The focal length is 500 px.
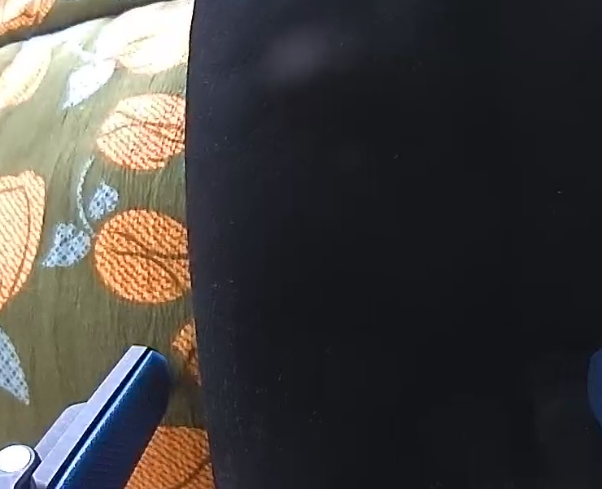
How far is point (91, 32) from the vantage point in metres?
0.170

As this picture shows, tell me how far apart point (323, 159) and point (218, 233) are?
25 mm

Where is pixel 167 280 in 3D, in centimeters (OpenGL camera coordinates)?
(-3.4, -0.9, -12.4)

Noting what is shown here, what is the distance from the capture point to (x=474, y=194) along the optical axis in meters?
0.093

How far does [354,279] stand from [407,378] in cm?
2.1

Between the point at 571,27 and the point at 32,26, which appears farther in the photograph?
the point at 32,26

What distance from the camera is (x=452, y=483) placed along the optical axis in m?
0.087

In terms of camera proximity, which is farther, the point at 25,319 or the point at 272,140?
the point at 25,319

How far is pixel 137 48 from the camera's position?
15.7cm

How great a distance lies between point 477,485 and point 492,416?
0.015m

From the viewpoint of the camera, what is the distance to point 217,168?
0.101 meters

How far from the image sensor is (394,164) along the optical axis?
93 millimetres

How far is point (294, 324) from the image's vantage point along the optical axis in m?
0.091

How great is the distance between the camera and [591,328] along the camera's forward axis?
90 millimetres

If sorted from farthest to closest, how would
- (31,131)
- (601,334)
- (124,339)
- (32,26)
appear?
(32,26) > (31,131) > (124,339) > (601,334)

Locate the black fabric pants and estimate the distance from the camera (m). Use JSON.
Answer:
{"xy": [543, 156], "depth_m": 0.094}

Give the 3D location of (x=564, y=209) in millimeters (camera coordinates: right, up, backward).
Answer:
(54, 7, -92)

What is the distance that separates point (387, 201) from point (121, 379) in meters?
0.066
